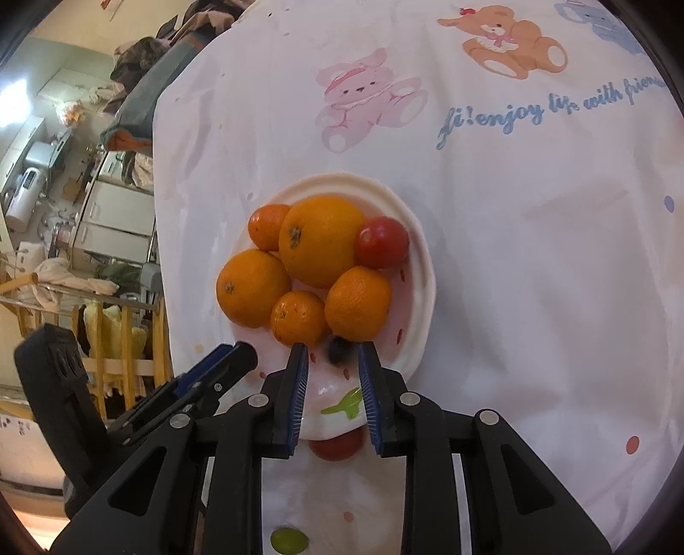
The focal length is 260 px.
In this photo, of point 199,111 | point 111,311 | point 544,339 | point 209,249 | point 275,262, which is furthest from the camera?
point 111,311

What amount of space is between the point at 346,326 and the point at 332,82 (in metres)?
0.26

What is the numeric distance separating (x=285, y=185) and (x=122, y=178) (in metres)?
0.81

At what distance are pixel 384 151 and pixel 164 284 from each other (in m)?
0.38

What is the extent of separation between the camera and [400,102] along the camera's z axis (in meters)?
0.18

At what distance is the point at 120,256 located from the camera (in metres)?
1.77

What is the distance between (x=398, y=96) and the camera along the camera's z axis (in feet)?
0.59

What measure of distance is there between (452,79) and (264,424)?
0.794 ft

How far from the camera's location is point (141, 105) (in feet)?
1.03

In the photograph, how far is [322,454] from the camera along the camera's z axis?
0.499 feet

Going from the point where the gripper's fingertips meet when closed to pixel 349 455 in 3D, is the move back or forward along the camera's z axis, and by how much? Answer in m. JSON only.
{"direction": "forward", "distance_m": 0.020}

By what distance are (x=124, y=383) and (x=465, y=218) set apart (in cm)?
183.6

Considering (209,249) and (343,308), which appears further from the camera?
(209,249)

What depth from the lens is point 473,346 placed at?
0.401 feet

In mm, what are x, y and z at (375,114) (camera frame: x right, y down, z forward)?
(37, -147, 192)

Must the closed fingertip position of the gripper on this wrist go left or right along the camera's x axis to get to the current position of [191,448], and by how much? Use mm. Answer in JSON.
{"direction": "left", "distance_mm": 44}

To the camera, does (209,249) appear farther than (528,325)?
Yes

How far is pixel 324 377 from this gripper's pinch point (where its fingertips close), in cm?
6.3

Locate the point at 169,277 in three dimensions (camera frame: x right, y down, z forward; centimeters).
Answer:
(-25.1, -1.0, 35.2)

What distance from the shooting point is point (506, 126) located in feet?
0.40

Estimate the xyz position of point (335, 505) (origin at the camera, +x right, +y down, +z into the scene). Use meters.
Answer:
(0.003, 0.171, 0.150)

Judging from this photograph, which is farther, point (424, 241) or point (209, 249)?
point (209, 249)

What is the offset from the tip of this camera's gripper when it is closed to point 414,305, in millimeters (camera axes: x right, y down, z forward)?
(44, -25, 9)

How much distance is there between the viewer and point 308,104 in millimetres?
240

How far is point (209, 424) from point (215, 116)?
457mm

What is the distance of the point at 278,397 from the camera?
0.285 ft

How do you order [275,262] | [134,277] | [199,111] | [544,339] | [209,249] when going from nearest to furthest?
[544,339], [275,262], [209,249], [199,111], [134,277]
